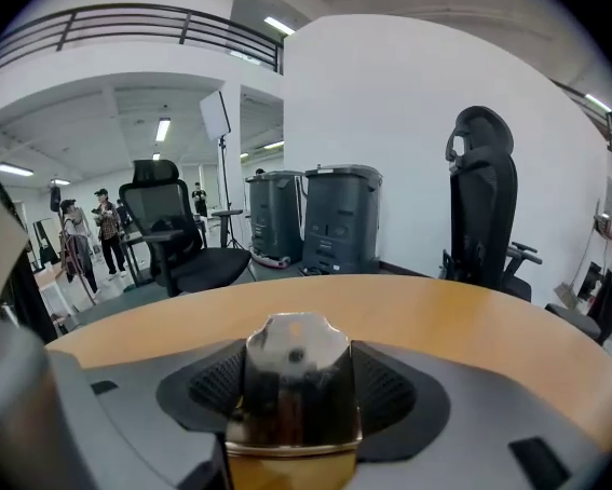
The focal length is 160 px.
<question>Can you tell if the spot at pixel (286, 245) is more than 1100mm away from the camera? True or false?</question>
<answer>True.</answer>
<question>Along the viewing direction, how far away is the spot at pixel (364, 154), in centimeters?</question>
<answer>165.1cm.</answer>
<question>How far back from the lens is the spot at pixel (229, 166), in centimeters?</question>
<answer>178.9cm.</answer>
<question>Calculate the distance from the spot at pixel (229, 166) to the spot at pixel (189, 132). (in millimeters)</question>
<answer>2802mm.</answer>
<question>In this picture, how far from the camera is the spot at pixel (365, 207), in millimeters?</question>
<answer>1218mm.</answer>
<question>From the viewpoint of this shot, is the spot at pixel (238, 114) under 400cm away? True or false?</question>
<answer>True.</answer>
